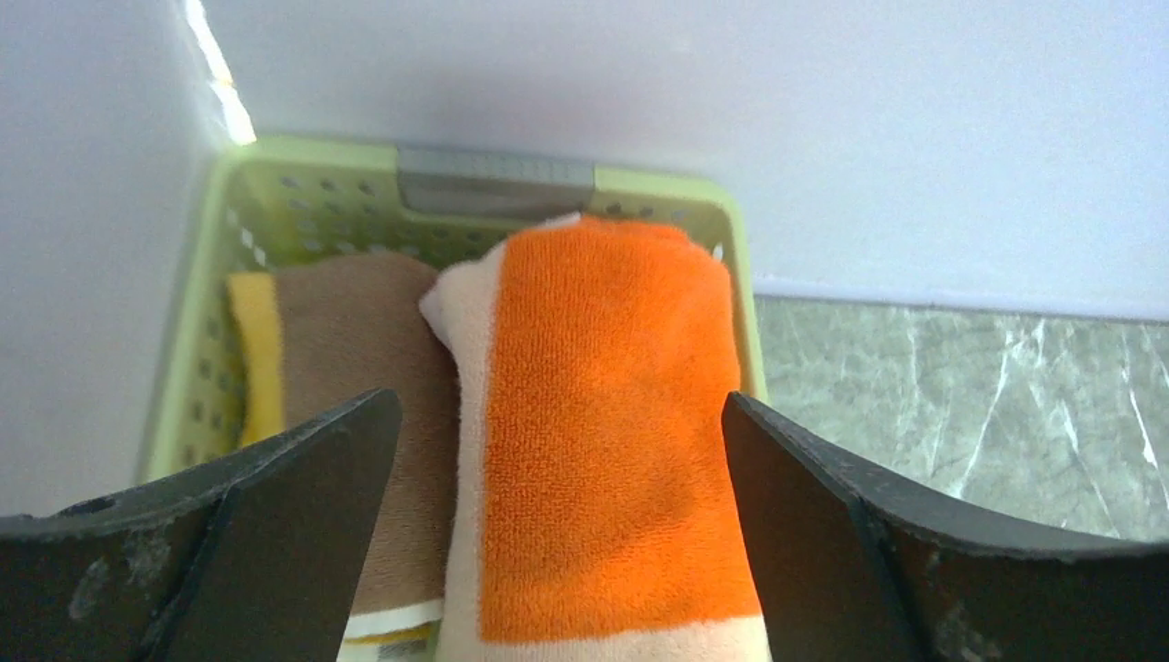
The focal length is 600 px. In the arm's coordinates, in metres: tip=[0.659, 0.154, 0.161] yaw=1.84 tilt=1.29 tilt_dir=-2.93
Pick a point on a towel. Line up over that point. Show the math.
Towel: pixel (598, 573)
Going straight down, the gripper lands at: (539, 437)
Offset right in the image ~ 0.018 m
Offset up in the image ~ -0.038 m
Image right, in the arm's axes = (cos(yaw), sin(yaw)) = (cos(1.84), sin(1.84)) = (-0.266, 0.964)
Image up, in the arm's axes = (-sin(yaw), cos(yaw)) = (-0.964, -0.266)
Move = offset right * image right + offset up * image up = 0.018 * (-0.266, 0.964) + (-0.038) * (-0.964, -0.266) = (0.032, 0.027) m
New position = tip + move = (0.659, 0.154) + (0.032, 0.027) = (0.691, 0.181) m
Distance to move = sqrt(0.032**2 + 0.027**2) = 0.042 m
Lined up already (within 0.02 m)? 0.042 >= 0.02, so no
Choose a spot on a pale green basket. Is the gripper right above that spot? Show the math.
Pale green basket: pixel (310, 200)
Going straight down, the gripper lands at: (539, 437)
Offset right in the image ~ -0.091 m
Offset up in the image ~ 0.098 m
Image right, in the arm's axes = (cos(yaw), sin(yaw)) = (cos(1.84), sin(1.84)) = (-0.266, 0.964)
Image up, in the arm's axes = (-sin(yaw), cos(yaw)) = (-0.964, -0.266)
Move = offset right * image right + offset up * image up = -0.091 * (-0.266, 0.964) + 0.098 * (-0.964, -0.266) = (-0.070, -0.114) m
New position = tip + move = (0.659, 0.154) + (-0.070, -0.114) = (0.589, 0.040) m
Distance to move = sqrt((-0.070)**2 + (-0.114)**2) = 0.134 m
Lined up (within 0.02 m)? 0.134 >= 0.02, so no
